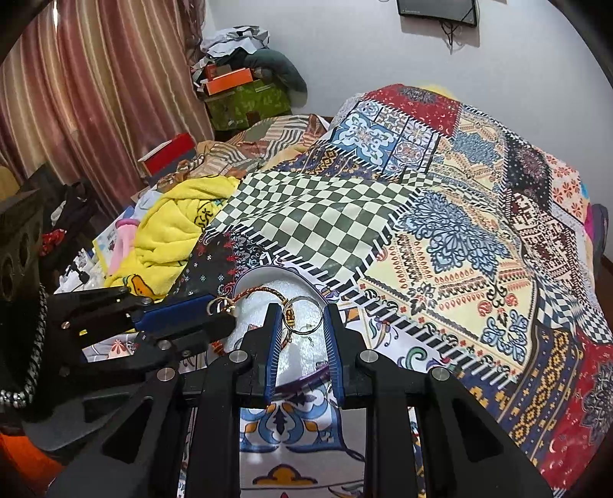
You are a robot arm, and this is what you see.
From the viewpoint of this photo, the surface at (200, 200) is 43.1 cm away.
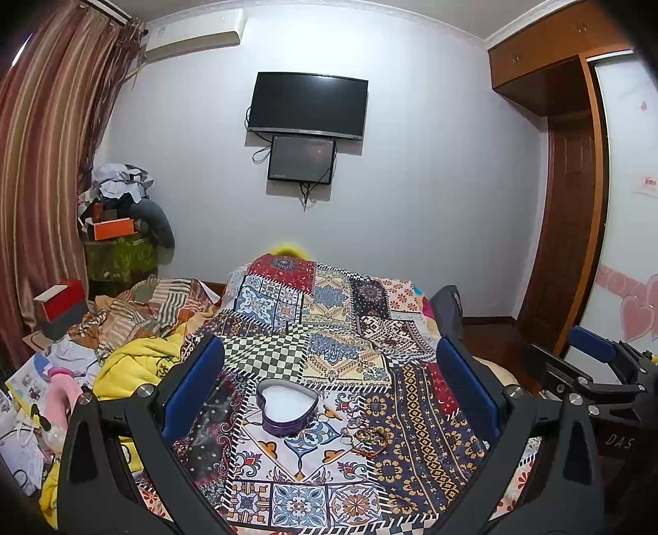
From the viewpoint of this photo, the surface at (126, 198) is 115.4 cm away.
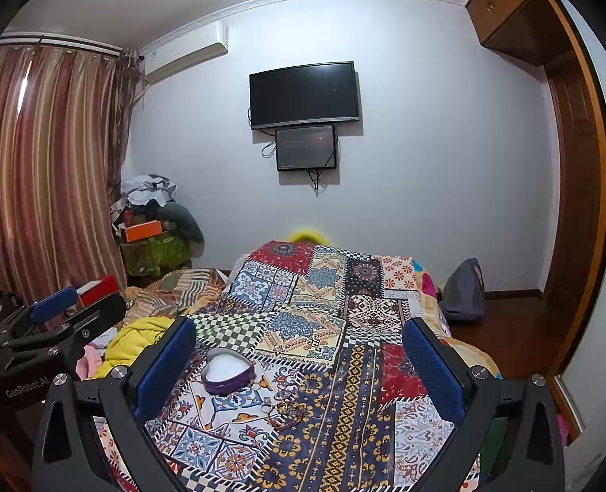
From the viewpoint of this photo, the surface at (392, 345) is 48.0 cm away.
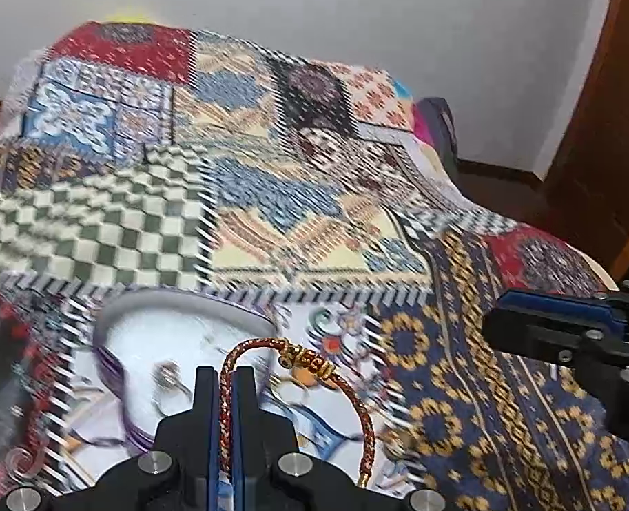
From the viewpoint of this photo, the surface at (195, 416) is 9.3 cm away.
